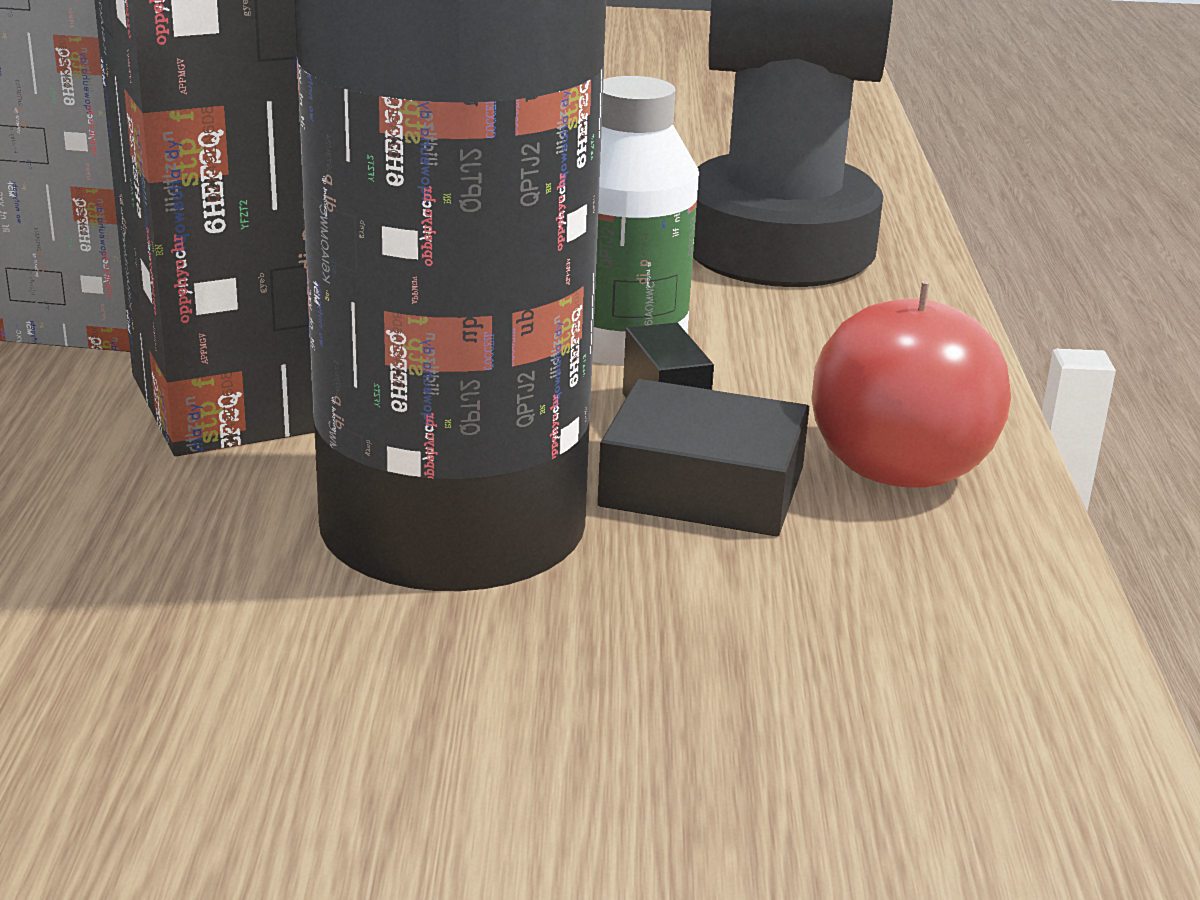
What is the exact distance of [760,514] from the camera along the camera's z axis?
56.2 centimetres

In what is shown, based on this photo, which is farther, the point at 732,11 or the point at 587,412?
the point at 732,11

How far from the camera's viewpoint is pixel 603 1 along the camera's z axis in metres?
0.478

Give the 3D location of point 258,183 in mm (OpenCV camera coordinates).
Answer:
(-113, -88, 565)

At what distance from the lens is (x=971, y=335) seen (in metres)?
0.572

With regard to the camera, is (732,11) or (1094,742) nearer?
(1094,742)

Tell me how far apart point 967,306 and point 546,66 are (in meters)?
0.332

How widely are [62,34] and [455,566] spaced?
0.251 meters

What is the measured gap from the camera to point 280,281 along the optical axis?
0.584 meters

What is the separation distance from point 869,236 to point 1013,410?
5.35 inches

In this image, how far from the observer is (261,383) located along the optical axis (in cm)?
59.8

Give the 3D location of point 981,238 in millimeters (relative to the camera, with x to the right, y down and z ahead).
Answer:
(747, -414, 3352)

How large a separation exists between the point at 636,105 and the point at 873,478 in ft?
0.548

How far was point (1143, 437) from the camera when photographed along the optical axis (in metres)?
2.630

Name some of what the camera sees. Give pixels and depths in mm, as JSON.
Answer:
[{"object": "bottle", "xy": [641, 215], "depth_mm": 646}]

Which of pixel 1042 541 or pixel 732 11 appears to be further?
pixel 732 11

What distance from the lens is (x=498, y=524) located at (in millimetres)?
522

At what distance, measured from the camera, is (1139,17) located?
497.4 centimetres
